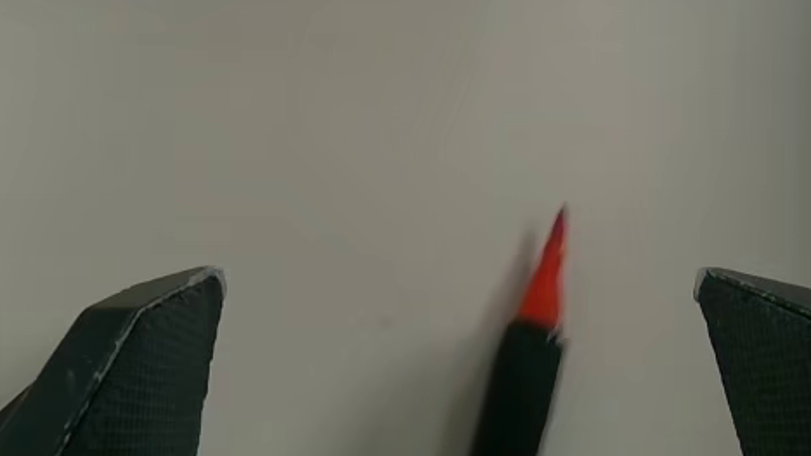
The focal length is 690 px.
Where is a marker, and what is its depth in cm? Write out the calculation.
Position in the image: (510, 420)
Edges: (479, 420), (543, 435)
Apparent span = √((543 - 479)² + (435 - 420)²) = 66 px
Real span ≈ 1.2 cm
Depth = focal length × real span / apparent span = 690 × 1.2 / 66 = 12.5 cm
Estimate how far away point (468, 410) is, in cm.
13.5
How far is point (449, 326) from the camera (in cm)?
14.2
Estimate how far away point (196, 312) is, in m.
0.091
